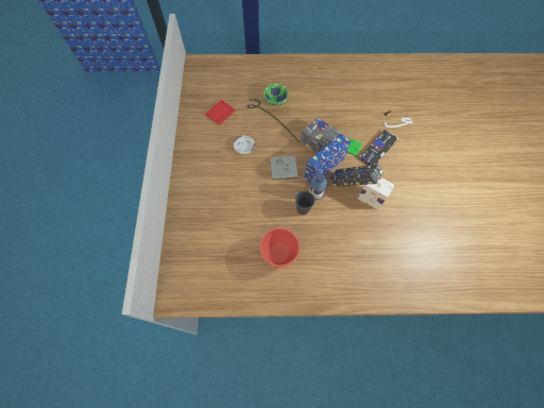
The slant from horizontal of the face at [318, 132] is 0 degrees.
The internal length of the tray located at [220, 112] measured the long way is 8.6 centimeters.
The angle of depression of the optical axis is 66 degrees.
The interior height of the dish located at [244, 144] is 1.6 centimeters.
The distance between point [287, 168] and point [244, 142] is 19.7 centimeters.
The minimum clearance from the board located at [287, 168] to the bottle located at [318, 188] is 6.3 centimeters.
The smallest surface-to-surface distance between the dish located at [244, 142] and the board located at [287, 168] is 7.1 centimeters.
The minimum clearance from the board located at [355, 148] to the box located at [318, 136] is 2.7 centimeters.
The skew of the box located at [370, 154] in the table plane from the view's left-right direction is 49 degrees.
